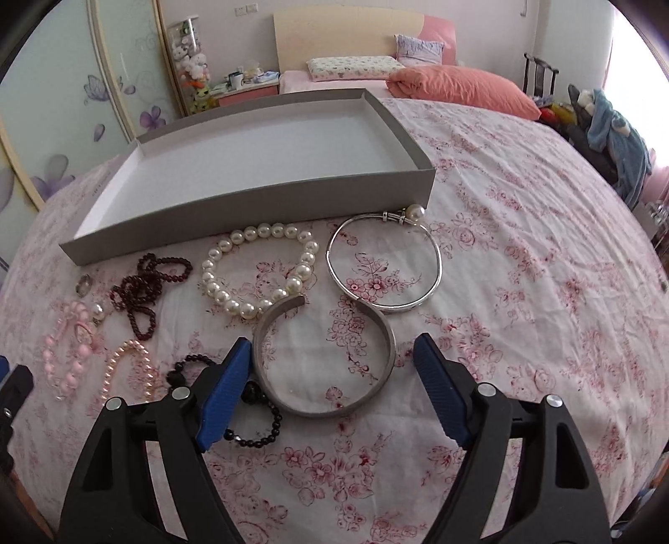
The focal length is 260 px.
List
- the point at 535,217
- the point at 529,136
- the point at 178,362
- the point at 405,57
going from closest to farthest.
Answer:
the point at 178,362 → the point at 535,217 → the point at 529,136 → the point at 405,57

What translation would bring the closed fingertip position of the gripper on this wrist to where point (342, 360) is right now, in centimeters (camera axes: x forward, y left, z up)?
(-1.2, -0.3, -0.5)

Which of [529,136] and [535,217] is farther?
[529,136]

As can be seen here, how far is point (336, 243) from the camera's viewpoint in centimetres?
15.8

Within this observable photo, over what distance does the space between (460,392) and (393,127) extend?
0.704ft

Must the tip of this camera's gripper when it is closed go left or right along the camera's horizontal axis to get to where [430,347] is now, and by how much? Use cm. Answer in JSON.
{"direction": "right", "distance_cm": 3.9}

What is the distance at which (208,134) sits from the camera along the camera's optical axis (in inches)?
10.52

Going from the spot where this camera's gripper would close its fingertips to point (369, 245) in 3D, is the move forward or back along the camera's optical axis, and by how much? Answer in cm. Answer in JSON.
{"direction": "forward", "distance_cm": 2.8}

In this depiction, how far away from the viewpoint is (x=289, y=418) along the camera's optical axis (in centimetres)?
10.1

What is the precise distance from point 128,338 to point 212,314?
0.067m

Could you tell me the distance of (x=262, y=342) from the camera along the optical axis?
0.404ft

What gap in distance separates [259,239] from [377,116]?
0.190m

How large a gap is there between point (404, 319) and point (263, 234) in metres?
0.100

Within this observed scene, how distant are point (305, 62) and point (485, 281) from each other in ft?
6.915

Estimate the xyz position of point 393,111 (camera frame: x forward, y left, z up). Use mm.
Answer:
(291, -79, 213)

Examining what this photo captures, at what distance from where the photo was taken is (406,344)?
120 mm

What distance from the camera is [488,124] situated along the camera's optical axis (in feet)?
0.961

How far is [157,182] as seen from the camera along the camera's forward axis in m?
0.218

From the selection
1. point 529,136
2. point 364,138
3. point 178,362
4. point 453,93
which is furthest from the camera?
point 453,93

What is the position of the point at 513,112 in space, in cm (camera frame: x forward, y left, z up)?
(81.3, -84.3, 74.4)

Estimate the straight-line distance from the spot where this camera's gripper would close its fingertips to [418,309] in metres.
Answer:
0.047

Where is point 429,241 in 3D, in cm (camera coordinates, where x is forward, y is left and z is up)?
(15.8, -6.1, 2.0)

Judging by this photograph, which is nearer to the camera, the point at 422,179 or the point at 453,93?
the point at 422,179

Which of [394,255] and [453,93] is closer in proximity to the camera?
[394,255]

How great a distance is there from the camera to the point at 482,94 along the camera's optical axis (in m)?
0.790

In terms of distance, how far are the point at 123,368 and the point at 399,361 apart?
162mm

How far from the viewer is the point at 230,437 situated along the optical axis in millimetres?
91
